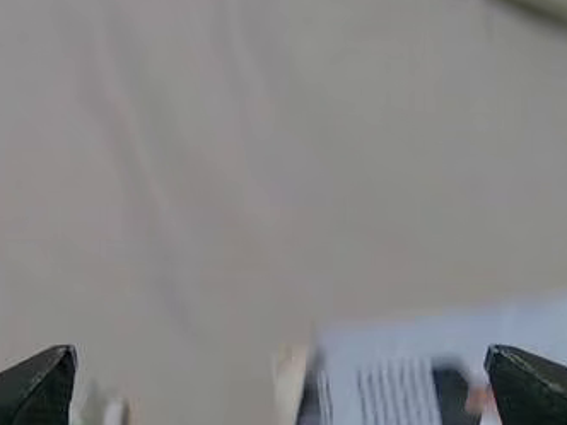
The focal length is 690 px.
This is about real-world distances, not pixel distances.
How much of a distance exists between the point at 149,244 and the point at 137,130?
0.090 metres

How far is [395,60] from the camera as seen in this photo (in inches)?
16.42

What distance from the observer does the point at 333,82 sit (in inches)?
16.33

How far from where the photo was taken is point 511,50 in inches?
15.85

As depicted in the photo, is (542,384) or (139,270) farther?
(139,270)

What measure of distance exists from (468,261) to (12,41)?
370 mm

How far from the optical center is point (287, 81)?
1.390ft

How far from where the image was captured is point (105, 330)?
335 millimetres

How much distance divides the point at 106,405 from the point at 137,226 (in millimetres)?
107

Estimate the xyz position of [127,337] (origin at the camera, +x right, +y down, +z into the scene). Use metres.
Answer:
(-0.076, 0.061, 0.330)

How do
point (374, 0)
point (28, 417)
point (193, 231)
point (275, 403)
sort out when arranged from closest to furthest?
point (28, 417)
point (275, 403)
point (193, 231)
point (374, 0)

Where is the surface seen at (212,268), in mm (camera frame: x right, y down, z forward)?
(-36, 28, 347)

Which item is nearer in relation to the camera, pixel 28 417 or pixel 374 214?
pixel 28 417

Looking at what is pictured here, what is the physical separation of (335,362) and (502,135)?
0.158m

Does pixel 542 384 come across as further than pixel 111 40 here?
No

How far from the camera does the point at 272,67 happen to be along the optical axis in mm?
434

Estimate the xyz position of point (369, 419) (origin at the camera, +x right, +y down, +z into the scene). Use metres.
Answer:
(0.033, 0.078, 0.260)

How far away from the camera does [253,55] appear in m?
0.444

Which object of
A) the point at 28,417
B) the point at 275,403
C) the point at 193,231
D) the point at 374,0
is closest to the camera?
the point at 28,417

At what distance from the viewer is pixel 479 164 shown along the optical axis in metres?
0.357

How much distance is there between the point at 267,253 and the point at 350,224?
0.143ft

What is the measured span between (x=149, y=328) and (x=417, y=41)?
9.07 inches

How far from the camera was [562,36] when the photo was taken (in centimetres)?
40.1
